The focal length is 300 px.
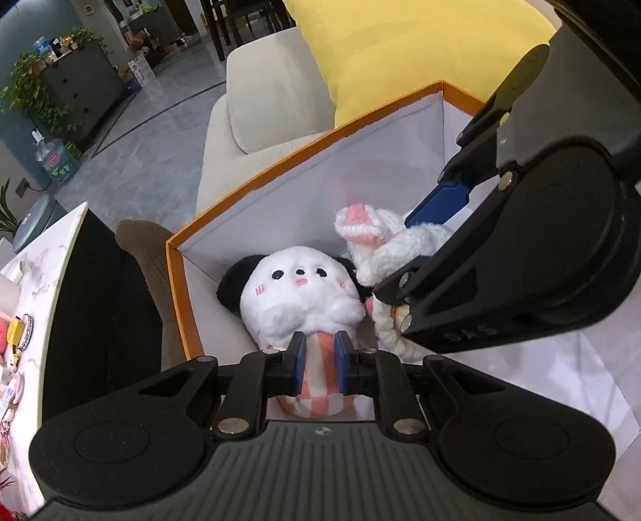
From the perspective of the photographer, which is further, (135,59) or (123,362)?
(135,59)

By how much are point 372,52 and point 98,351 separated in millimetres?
654

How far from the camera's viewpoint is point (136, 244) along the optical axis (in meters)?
0.240

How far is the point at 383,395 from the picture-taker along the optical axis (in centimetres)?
7.1

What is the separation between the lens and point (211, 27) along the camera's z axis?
177.0 cm

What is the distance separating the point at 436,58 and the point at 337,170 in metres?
0.223

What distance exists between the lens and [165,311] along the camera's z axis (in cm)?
22.1

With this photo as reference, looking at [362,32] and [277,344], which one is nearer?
[277,344]

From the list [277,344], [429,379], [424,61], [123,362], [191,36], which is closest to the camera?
[429,379]

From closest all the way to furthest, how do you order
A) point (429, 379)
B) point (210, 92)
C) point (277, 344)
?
1. point (429, 379)
2. point (277, 344)
3. point (210, 92)

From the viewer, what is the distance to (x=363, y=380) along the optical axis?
0.091m

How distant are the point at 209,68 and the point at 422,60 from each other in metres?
2.387

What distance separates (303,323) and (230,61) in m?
0.531

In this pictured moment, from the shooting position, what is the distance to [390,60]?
0.257 m

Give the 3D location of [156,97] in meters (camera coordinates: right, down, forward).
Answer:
(-1.395, -1.391, 1.934)

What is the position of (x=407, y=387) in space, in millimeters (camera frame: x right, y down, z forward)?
(23, 34, 73)

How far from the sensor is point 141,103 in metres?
2.010

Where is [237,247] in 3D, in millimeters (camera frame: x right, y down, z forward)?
(-48, -9, 164)

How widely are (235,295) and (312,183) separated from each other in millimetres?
77

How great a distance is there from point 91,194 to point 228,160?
5.191ft

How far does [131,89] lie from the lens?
2422 mm

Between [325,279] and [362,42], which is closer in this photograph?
[325,279]

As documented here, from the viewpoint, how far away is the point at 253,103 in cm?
39.2
